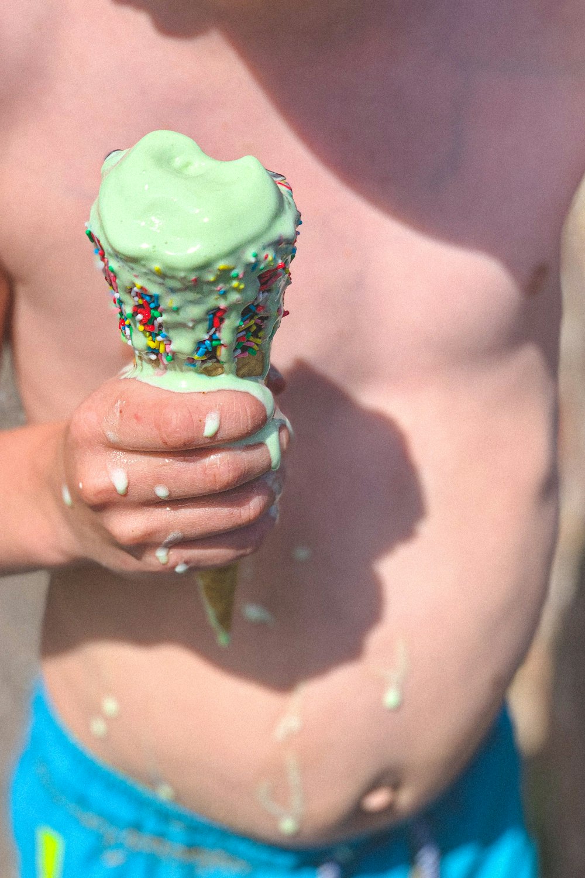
What's farther from the viewpoint: the waffle cone at (226,575) or the ice cream cone at (199,282)?
[a] the waffle cone [b] the ice cream cone

[a] the waffle cone

In the actual world, the waffle cone at (226,575) is how far from the ice cream cone at (199,282)?
[a] 12.5 cm [b] 8.4 cm

[a] 12.5 cm

If you measured the ice cream cone at (199,282) with a tape, what would you get along its longest side?
[a] 10.4 cm [b] 15.0 cm

[b] 15.0 cm

